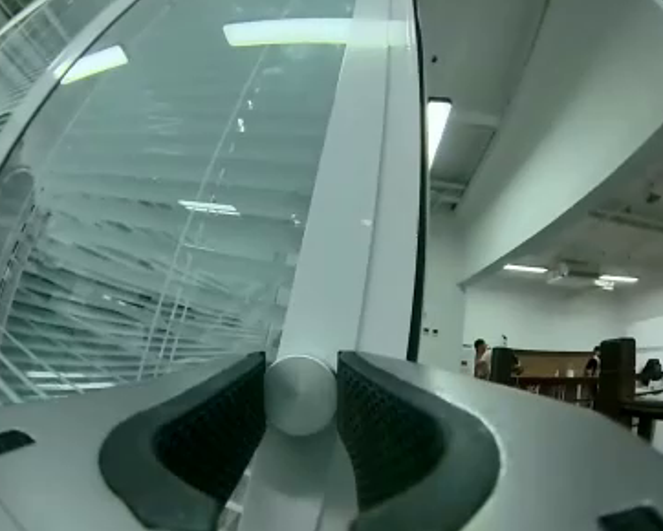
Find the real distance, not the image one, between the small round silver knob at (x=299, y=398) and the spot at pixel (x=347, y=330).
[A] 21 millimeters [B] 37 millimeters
B
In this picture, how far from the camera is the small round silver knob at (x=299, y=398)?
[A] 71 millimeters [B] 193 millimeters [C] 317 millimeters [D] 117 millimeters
D
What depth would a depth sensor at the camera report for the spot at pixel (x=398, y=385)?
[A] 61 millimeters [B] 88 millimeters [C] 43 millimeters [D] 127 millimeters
B
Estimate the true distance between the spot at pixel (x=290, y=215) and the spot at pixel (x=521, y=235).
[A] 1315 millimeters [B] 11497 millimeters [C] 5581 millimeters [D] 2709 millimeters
D
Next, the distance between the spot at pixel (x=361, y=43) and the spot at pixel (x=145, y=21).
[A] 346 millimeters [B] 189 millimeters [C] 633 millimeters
A
